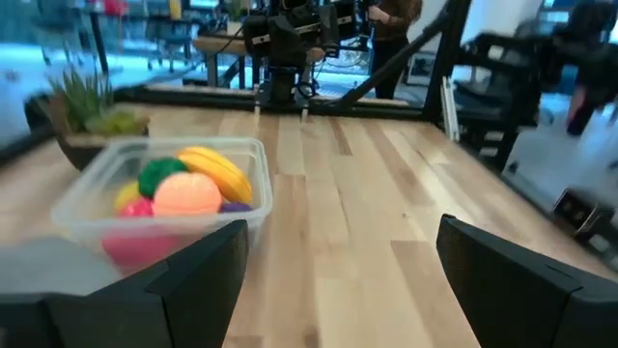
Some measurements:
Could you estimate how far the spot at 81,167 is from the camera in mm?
390 millimeters.
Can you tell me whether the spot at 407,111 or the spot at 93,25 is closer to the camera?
The spot at 407,111.
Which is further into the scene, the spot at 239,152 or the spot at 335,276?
The spot at 239,152.
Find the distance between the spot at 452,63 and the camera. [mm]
704 millimeters.
